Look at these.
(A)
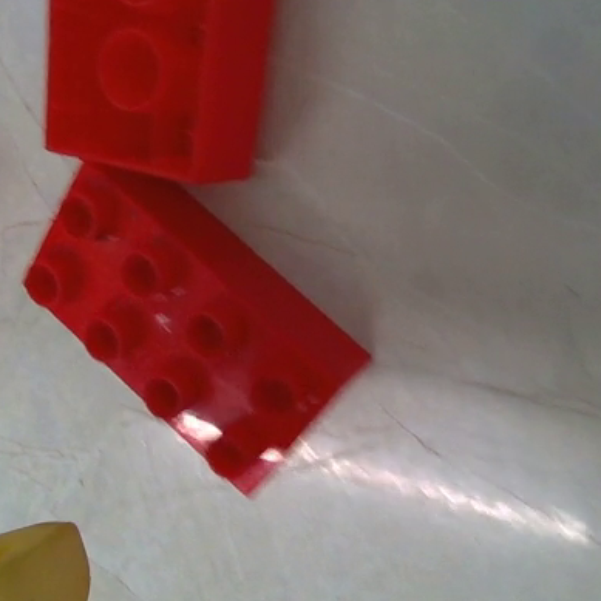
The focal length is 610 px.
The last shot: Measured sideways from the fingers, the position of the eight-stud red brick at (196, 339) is 2.8 cm to the left.
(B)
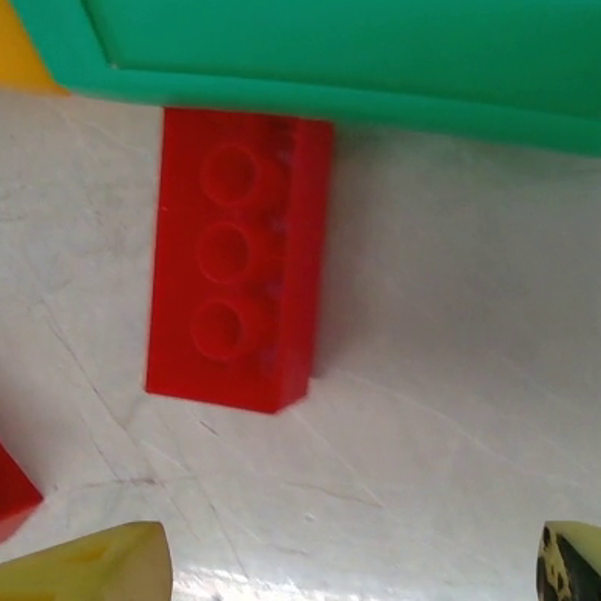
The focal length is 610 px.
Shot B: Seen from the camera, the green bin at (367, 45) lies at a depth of 9.6 cm.
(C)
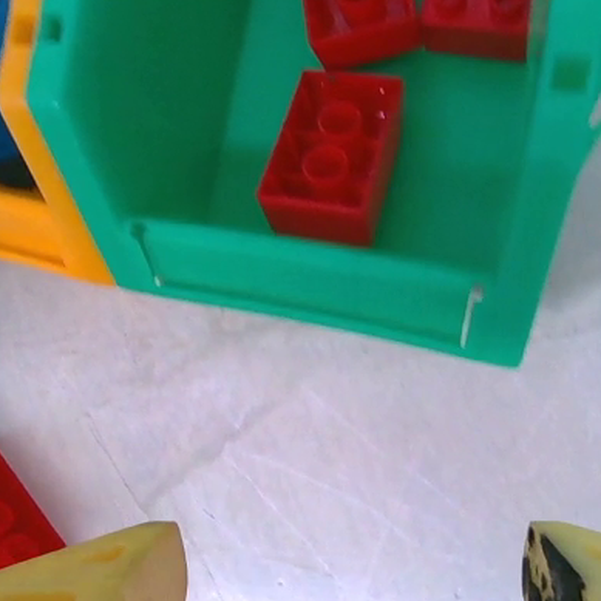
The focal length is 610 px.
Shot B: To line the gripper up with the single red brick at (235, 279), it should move 2.4 cm to the left and 2.6 cm up.
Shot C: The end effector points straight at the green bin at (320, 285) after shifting 0.8 cm to the left and 1.2 cm up.
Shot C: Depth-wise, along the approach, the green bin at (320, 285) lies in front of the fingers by 7.9 cm.
